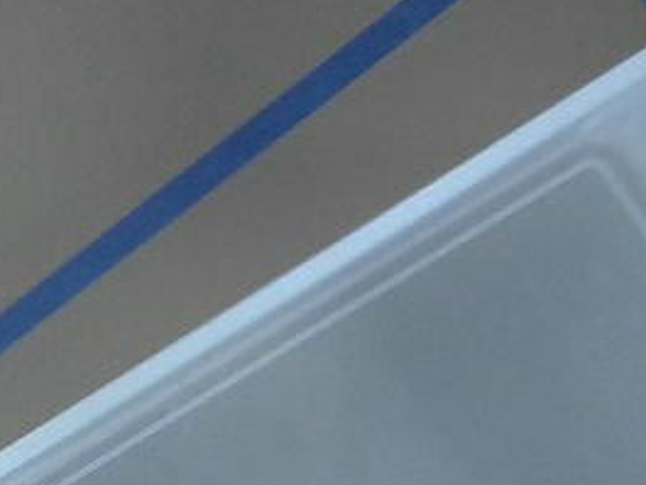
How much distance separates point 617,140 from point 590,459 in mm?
88

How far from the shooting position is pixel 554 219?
0.33 meters

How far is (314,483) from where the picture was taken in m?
0.33

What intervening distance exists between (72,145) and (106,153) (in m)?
0.01

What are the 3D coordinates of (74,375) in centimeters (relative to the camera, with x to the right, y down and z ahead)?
(-7.4, 4.0, 33.4)

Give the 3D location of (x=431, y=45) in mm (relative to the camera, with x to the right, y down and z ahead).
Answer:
(31, -57, 331)

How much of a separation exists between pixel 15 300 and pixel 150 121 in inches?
2.65

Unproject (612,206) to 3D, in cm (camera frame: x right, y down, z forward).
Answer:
(8.0, -1.0, 32.7)

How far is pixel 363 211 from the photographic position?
1.086 ft

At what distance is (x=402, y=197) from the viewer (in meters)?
0.33

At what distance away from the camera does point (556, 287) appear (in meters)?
0.33

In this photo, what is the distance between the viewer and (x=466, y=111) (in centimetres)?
33.0

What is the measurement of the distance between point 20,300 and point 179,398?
0.186ft

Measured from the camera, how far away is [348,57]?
1.090ft

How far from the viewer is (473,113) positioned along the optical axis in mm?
330

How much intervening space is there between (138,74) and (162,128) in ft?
0.06

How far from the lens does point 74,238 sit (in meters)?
0.34
